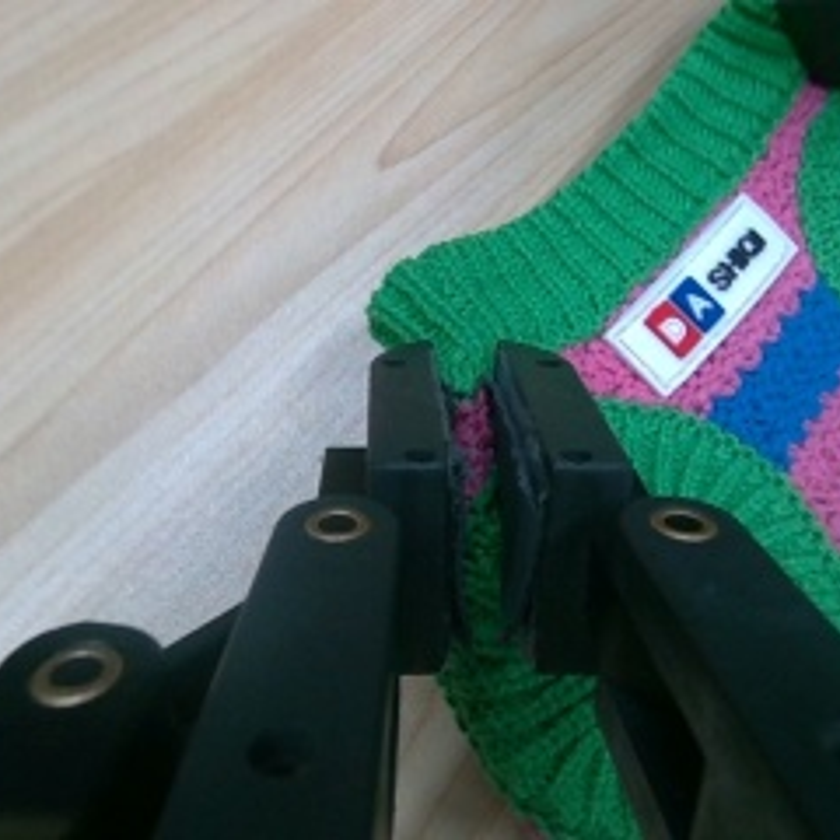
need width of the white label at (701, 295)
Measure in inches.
Best guess: 0.5 in.
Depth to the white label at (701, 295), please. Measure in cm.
I'd estimate 12.1 cm.
